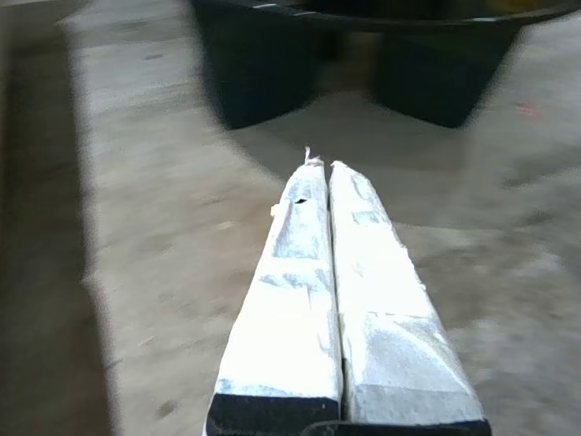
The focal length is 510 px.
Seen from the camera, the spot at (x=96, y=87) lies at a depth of 1218 mm.
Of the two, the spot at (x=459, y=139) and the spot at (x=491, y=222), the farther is the spot at (x=459, y=139).
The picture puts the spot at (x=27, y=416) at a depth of 716 mm.
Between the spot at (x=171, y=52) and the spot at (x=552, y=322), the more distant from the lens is the spot at (x=171, y=52).
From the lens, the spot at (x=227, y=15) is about 903 mm away.
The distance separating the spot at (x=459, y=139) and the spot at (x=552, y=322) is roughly 456 mm.
